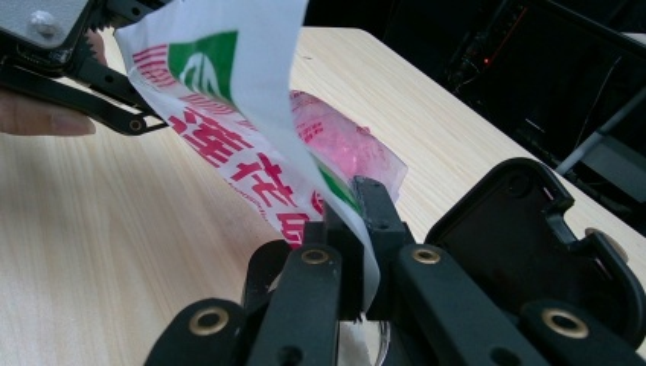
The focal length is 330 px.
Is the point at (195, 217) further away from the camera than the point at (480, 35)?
nope
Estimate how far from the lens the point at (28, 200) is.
22.7 cm
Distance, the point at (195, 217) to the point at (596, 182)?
181.7 cm
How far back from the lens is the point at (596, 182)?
148.5 cm
